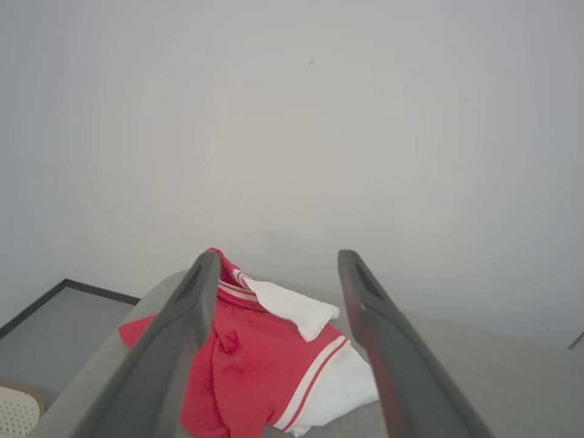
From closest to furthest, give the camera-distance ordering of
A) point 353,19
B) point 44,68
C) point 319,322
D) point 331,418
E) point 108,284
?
point 331,418, point 319,322, point 353,19, point 44,68, point 108,284

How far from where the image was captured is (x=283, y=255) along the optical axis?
0.737m

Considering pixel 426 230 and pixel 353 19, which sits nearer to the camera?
pixel 353 19

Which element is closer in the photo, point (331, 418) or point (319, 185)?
point (331, 418)

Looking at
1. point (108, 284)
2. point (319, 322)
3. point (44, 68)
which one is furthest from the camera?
point (108, 284)

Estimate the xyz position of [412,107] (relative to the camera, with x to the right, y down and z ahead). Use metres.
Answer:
(0.221, -0.203, 0.558)

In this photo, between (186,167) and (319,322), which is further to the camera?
(186,167)

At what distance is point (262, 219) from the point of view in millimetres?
704

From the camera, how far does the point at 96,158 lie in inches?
27.92

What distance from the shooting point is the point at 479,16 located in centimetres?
48.9

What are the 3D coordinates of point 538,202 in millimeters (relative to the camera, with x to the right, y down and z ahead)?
(483, -32, 587)

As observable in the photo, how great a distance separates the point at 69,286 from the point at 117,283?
0.656ft

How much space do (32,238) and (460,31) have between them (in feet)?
3.792

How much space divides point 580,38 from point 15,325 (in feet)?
4.737

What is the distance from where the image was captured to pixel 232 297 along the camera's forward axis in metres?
0.402

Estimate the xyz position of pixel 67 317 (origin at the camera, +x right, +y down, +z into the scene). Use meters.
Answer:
(-0.674, 0.296, 0.840)

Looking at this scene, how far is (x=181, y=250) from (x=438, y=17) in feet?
2.426

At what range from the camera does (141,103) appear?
24.92 inches

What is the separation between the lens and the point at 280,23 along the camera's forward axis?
536 mm

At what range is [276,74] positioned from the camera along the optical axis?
1.874ft

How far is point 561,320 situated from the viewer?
26.90 inches

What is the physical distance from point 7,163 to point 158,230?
1.463 ft

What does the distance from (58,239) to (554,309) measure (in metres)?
1.322
